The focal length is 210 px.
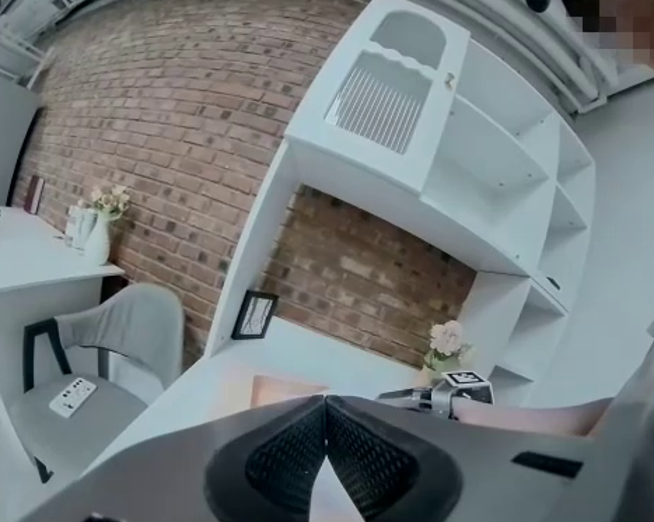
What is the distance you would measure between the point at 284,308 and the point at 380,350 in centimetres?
39.7

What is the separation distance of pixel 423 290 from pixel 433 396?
1.811 feet

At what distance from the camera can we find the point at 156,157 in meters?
0.696

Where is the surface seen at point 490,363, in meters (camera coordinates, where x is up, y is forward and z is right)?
(-0.270, 0.460, 0.463)

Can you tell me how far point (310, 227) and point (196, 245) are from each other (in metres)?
0.422

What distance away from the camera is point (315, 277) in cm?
73.6

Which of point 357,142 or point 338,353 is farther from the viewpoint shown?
point 338,353

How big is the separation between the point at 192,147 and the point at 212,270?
1.615 ft

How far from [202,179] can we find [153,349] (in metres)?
0.622

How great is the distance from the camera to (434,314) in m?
0.759

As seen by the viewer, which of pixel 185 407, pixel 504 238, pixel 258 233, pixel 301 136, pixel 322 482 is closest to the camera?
pixel 322 482

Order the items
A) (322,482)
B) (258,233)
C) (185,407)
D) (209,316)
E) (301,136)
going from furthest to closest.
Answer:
1. (209,316)
2. (258,233)
3. (301,136)
4. (185,407)
5. (322,482)

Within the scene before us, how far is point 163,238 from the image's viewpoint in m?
0.701

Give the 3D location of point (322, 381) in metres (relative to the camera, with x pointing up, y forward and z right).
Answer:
(-0.329, 0.520, -0.011)

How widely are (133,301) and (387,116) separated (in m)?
0.903

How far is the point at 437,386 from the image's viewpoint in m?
0.268

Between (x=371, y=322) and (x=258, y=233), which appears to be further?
(x=371, y=322)

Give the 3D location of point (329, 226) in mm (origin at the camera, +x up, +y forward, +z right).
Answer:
(122, 737, 10)

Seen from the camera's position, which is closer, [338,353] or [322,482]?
[322,482]

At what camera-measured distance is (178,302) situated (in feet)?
1.952

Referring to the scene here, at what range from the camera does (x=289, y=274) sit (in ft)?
2.399

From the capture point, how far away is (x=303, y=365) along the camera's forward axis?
0.567 metres

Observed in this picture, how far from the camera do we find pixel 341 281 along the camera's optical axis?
74.0 centimetres
